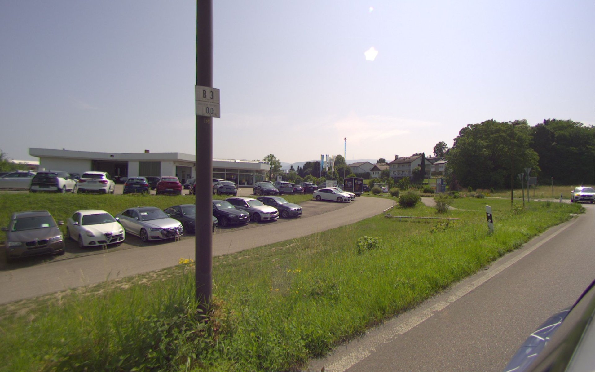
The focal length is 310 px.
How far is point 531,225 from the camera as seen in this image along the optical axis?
10.3m

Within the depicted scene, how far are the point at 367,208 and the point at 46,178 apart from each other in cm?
2407

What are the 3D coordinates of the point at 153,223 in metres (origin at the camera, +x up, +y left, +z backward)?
(-1.97, 7.06, -15.53)

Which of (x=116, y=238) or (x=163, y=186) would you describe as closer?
(x=116, y=238)

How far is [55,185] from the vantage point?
19.4 metres

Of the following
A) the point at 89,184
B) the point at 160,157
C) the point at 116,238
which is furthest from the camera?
the point at 160,157

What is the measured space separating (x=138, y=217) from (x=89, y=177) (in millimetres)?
7109

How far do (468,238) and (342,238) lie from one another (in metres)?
7.44

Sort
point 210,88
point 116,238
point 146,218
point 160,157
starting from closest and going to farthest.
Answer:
1. point 210,88
2. point 116,238
3. point 146,218
4. point 160,157

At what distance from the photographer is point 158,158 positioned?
50695mm

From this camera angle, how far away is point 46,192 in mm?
18877

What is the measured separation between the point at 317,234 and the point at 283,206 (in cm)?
728

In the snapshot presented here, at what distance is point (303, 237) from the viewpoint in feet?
51.2

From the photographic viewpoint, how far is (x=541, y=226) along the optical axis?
10.7 m

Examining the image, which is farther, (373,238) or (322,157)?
(322,157)

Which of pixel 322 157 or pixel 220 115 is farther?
pixel 322 157

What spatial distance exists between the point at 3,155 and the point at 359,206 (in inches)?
1357

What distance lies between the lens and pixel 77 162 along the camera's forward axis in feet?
173

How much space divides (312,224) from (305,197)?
15060mm

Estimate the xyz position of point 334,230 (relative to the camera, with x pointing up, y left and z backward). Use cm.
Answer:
(-260, -232, -1745)

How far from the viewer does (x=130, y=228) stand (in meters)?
16.5

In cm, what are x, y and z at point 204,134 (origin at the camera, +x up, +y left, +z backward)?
(40, 77, -266)

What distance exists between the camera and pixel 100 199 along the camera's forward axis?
65.3 ft
